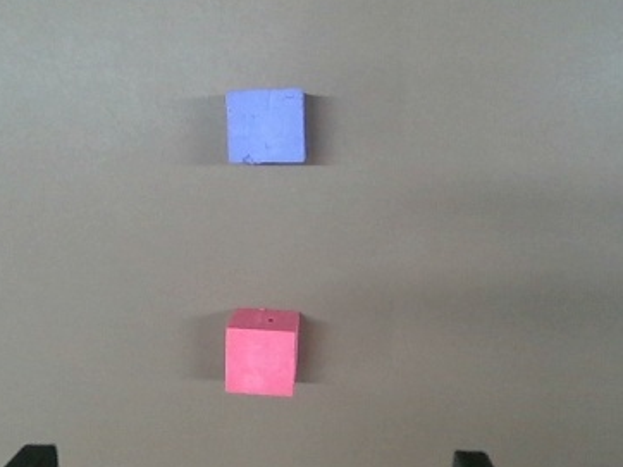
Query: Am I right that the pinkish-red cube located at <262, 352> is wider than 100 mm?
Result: Nope.
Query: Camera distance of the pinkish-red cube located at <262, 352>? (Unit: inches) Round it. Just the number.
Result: 23
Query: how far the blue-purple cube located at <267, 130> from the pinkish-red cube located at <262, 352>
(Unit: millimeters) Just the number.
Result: 188
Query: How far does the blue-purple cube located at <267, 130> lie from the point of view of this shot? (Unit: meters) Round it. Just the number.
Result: 0.54
